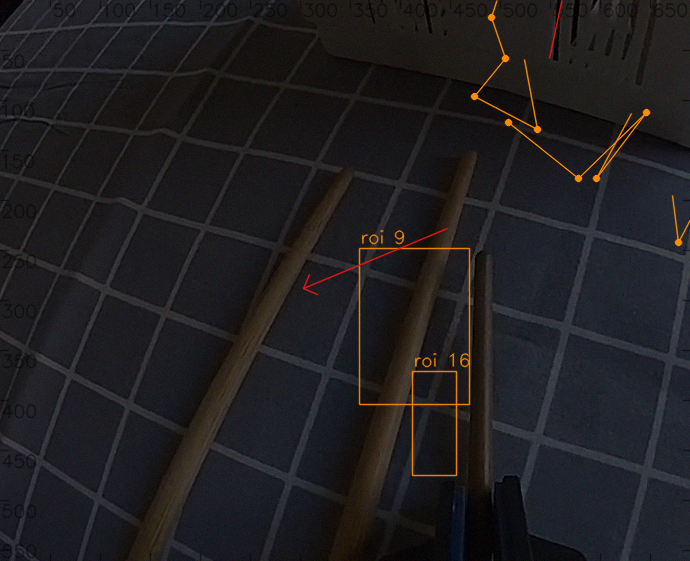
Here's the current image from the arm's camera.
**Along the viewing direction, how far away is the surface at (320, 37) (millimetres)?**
Depth: 187 mm.

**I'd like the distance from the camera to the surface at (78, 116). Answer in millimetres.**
About 220 mm.

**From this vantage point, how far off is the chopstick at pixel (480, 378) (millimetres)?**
Close to 133 mm.

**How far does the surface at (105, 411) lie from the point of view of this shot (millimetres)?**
That's 158 mm.

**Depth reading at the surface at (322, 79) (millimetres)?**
The depth is 190 mm.

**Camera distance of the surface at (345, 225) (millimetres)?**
It's about 162 mm away.

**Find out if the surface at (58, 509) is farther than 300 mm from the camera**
no

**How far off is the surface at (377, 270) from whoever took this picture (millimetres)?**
Somewhere near 154 mm.

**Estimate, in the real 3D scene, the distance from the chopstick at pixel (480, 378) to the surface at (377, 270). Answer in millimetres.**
That's roughly 39 mm.

